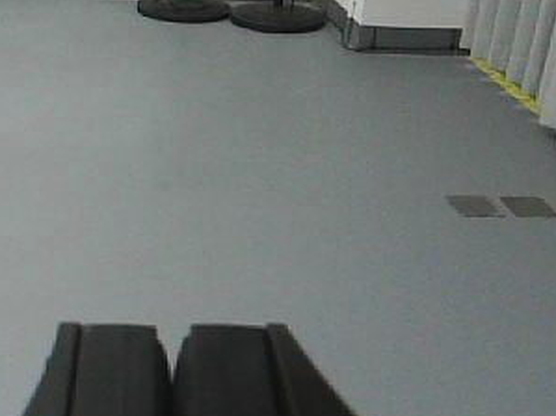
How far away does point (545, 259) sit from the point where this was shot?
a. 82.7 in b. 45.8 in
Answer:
a
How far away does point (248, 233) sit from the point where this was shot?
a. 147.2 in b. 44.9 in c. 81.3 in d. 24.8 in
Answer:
c
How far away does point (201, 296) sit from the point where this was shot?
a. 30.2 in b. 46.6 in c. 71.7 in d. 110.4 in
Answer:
c
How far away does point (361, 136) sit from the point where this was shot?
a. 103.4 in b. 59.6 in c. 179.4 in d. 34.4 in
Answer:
a
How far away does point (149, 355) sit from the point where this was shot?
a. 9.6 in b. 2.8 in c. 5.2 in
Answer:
c
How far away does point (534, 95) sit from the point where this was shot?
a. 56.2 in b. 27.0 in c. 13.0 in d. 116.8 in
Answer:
d
